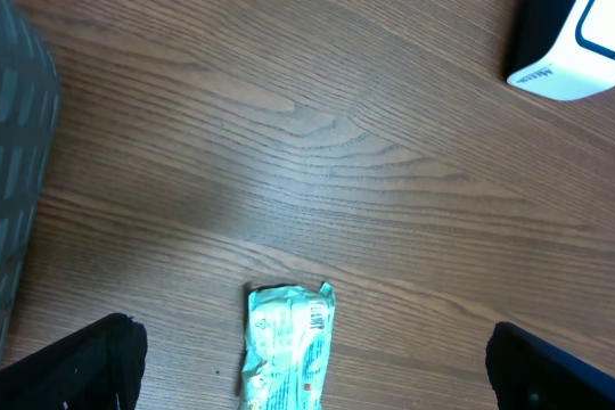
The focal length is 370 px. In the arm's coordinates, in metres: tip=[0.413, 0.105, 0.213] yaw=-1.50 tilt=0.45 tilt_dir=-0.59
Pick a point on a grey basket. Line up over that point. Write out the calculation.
Grey basket: at (3, 85)
Where the gripper would land: (234, 219)
Gap right in the picture ≈ -0.106 m
Gap up in the picture ≈ 0.077 m
Picture right, in the arm's axes = (cos(yaw), sin(yaw)) = (cos(-1.50), sin(-1.50)) = (0.071, -0.997)
Picture up, in the arm's axes = (-sin(yaw), cos(yaw)) = (0.997, 0.071)
Move = gap right × picture right + gap up × picture up = -0.106 × (0.071, -0.997) + 0.077 × (0.997, 0.071) = (0.069, 0.111) m
Target = tip + move = (0.413, 0.105) + (0.069, 0.111) = (0.482, 0.216) m
Length of the move = √(0.069² + 0.111²) = 0.131 m
Lined up before the move (within 0.02 m)? 0.131 ≥ 0.02, so no
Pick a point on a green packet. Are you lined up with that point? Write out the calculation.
Green packet: at (289, 329)
Where the gripper would land: (234, 219)
Gap right in the picture ≈ 0.042 m
Gap up in the picture ≈ -0.089 m
Picture right, in the arm's axes = (cos(yaw), sin(yaw)) = (cos(-1.50), sin(-1.50)) = (0.071, -0.997)
Picture up, in the arm's axes = (-sin(yaw), cos(yaw)) = (0.997, 0.071)
Move = gap right × picture right + gap up × picture up = 0.042 × (0.071, -0.997) + (-0.089) × (0.997, 0.071) = (-0.086, -0.048) m
Target = tip + move = (0.413, 0.105) + (-0.086, -0.048) = (0.327, 0.057) m
Length of the move = √((-0.086)² + (-0.048)²) = 0.098 m
Lined up (within 0.02 m)? 0.098 ≥ 0.02, so no
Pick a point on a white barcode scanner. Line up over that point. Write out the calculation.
White barcode scanner: at (582, 39)
Where the gripper would land: (234, 219)
Gap right in the picture ≈ 0.275 m
Gap up in the picture ≈ 0.151 m
Picture right, in the arm's axes = (cos(yaw), sin(yaw)) = (cos(-1.50), sin(-1.50)) = (0.071, -0.997)
Picture up, in the arm's axes = (-sin(yaw), cos(yaw)) = (0.997, 0.071)
Move = gap right × picture right + gap up × picture up = 0.275 × (0.071, -0.997) + 0.151 × (0.997, 0.071) = (0.170, -0.263) m
Target = tip + move = (0.413, 0.105) + (0.170, -0.263) = (0.583, -0.158) m
Length of the move = √(0.170² + (-0.263)²) = 0.313 m
Lined up before the move (within 0.02 m)? 0.313 ≥ 0.02, so no
